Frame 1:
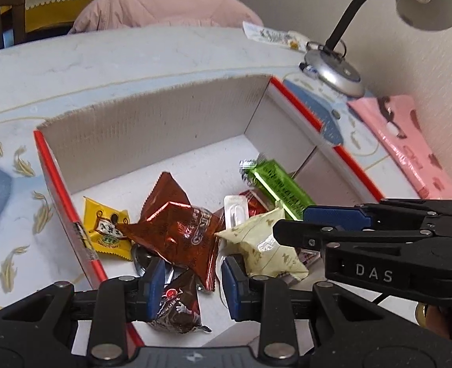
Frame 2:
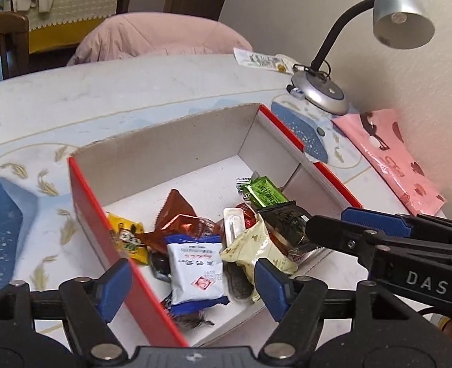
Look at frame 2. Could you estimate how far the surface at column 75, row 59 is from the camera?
71.8 cm from the camera.

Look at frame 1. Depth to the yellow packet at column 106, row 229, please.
24.5 cm from the camera.

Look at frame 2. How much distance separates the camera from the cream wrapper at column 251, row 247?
The depth is 30.2 cm.

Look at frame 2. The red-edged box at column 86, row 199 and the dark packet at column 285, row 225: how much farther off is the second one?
About 7.2 cm.

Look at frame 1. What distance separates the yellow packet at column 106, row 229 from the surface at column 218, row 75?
36.7 cm or so.

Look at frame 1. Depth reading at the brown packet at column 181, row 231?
25.2 cm, roughly.

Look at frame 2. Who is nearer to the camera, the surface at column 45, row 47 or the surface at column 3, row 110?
It looks like the surface at column 3, row 110 is nearer.

